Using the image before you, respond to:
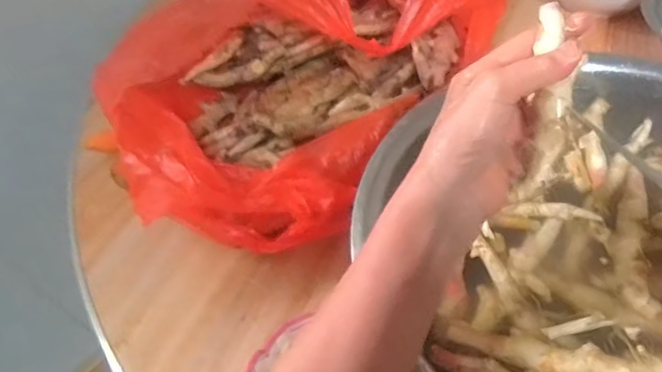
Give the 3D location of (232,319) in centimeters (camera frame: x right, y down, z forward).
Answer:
(-8.6, 12.1, 49.7)

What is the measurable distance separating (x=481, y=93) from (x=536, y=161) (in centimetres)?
6.2

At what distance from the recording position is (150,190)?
0.452m

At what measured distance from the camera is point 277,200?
455 mm

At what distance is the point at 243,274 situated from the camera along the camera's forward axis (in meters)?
0.521

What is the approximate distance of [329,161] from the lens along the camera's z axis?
0.473m

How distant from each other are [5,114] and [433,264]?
100.6 cm

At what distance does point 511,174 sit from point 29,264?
1.090 m

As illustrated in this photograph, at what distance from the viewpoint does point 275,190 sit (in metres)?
0.461

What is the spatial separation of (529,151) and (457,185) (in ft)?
0.204

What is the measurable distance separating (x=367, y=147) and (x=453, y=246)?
7.32 inches

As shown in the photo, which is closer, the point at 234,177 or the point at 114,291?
the point at 234,177

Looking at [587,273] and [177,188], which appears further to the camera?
[177,188]

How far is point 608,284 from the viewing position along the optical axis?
0.359 metres

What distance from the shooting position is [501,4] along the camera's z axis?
0.509 meters

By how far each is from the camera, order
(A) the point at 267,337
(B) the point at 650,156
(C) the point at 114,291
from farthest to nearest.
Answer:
1. (C) the point at 114,291
2. (A) the point at 267,337
3. (B) the point at 650,156

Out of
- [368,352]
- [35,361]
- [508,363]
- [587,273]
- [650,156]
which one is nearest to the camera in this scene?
[368,352]

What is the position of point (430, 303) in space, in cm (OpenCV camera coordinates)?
(6.0, 6.8, 30.3)

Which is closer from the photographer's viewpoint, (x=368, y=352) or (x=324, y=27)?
(x=368, y=352)

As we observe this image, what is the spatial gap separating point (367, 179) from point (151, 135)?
0.206m

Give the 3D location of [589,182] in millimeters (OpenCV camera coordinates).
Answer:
(217, -2, 412)

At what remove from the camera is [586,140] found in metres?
0.432

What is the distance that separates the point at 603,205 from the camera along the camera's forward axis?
0.388 m
